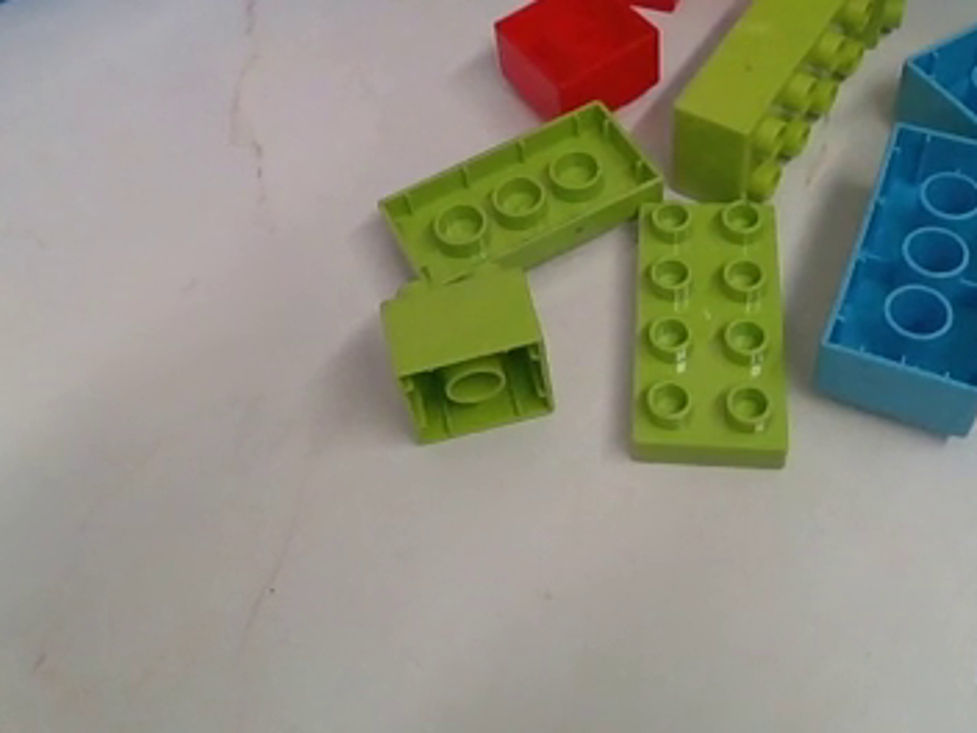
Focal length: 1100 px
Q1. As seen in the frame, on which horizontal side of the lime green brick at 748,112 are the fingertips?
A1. Left.

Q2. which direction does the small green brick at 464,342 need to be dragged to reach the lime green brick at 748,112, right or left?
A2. Right.

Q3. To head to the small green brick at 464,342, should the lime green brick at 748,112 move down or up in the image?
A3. Down.

